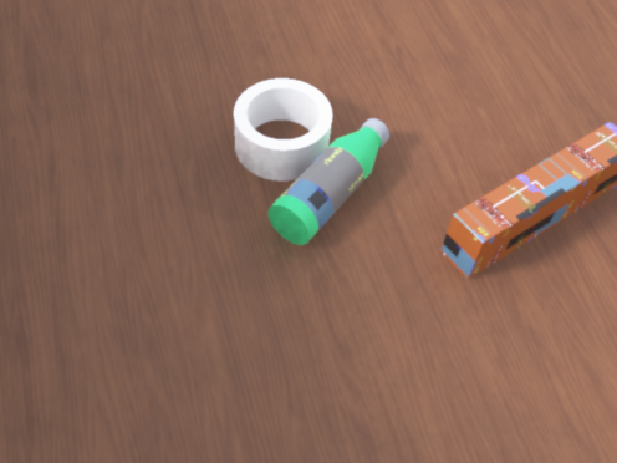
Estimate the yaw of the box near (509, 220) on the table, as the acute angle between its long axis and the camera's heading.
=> 50°.
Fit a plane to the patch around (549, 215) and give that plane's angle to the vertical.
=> 0°.
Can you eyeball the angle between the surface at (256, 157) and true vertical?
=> 0°.
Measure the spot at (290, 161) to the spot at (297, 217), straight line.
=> 3.4 in.
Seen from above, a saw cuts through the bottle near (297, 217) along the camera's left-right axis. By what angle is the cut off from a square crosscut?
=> 31°.
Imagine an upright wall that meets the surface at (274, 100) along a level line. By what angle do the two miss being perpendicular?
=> 90°.
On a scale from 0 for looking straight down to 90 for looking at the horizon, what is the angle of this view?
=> 37°.
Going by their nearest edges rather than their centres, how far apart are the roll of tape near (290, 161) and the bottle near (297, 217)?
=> 0.2 in.
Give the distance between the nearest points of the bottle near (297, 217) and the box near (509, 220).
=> 4.1 in.
